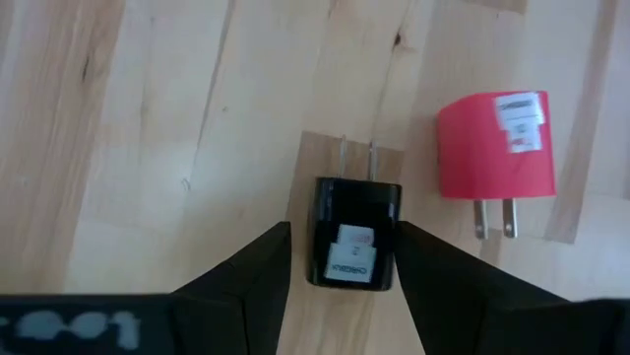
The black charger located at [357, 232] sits 0.5 centimeters from the gripper's fingertips.
